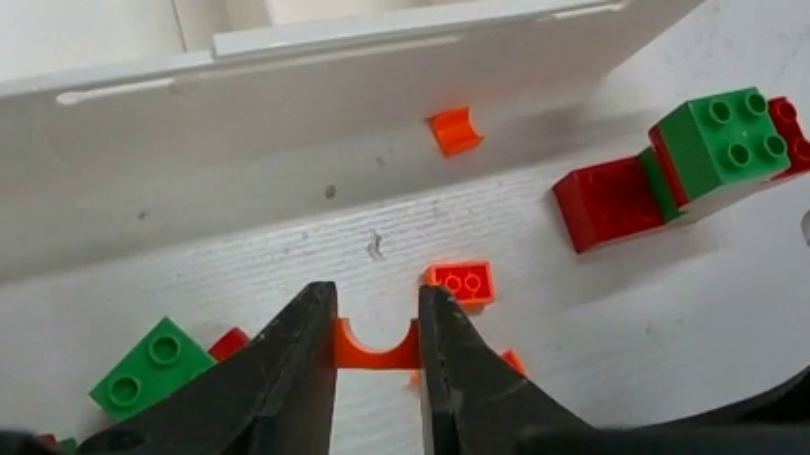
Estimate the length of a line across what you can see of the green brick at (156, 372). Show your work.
Physical size ~ 3.0 cm
Endpoints: (114, 415), (189, 340)
Apparent size = sqrt((189 - 114)**2 + (415 - 340)**2) = 106 px
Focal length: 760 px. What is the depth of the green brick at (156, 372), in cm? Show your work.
Depth = focal length * physical size / apparent size = 760 * 3.0 / 106 = 21.5 cm
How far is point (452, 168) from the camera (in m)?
0.31
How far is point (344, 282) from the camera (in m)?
0.29
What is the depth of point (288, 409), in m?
0.09
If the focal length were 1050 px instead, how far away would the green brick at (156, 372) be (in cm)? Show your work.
Depth = focal length * physical size / apparent size = 1050 * 3.0 / 106 = 29.7 cm
